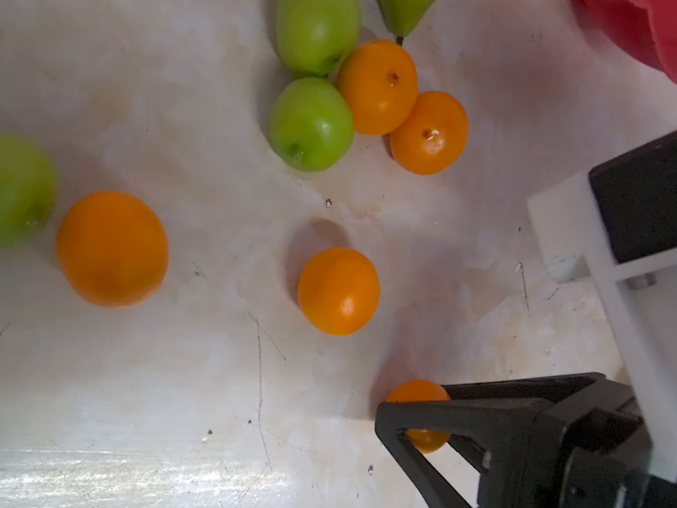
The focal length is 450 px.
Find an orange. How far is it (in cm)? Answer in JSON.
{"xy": [112, 238], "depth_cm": 12.6}
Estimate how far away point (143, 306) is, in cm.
16.1
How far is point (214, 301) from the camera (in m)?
0.175
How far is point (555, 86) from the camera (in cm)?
26.9
